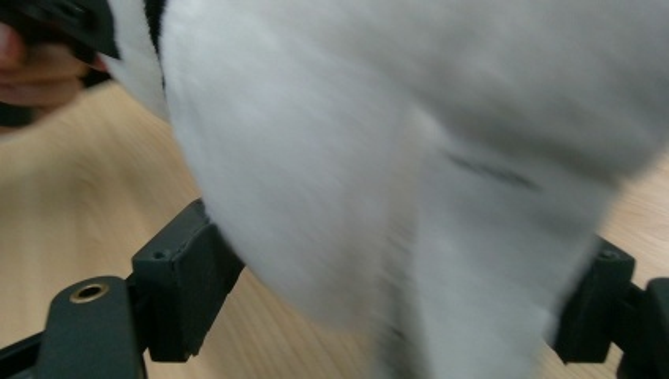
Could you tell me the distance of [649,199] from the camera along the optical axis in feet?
0.712

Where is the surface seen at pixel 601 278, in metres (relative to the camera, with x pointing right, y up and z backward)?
(0.052, -0.017, -0.066)

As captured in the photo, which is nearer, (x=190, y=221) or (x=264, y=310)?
(x=190, y=221)

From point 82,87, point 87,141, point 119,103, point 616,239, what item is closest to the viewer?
point 616,239

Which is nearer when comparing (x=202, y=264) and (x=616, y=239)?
(x=202, y=264)

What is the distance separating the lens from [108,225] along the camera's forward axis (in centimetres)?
25.7

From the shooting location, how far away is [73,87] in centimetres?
22.6

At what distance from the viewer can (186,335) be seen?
0.229 feet

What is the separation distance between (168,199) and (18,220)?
12.3 cm

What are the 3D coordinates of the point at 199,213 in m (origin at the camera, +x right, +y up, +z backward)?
(-0.032, -0.006, -0.082)

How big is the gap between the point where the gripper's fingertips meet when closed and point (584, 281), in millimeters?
62

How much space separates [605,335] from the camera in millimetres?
70

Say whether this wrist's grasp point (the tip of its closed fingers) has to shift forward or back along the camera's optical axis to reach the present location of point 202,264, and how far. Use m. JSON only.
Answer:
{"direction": "back", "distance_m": 0.038}

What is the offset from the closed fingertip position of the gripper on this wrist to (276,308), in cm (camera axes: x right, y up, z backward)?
(-4.1, -6.2, -8.4)

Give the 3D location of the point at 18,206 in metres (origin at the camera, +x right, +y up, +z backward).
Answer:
(-0.263, -0.014, -0.284)

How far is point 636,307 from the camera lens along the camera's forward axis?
6.5 centimetres

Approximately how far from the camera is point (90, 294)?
6.3cm

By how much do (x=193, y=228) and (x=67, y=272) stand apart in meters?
0.222

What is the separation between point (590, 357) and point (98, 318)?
0.094 m

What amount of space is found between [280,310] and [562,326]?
0.152 m

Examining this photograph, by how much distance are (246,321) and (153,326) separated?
13.4cm

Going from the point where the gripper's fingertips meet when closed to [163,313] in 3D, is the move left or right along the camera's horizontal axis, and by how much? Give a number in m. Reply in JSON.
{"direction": "left", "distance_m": 0.043}

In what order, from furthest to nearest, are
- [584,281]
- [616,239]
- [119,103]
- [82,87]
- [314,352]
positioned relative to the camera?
[119,103] > [82,87] > [616,239] > [314,352] > [584,281]

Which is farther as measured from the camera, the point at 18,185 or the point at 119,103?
the point at 119,103

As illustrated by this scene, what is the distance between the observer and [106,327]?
5.3cm

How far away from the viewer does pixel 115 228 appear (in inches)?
10.02
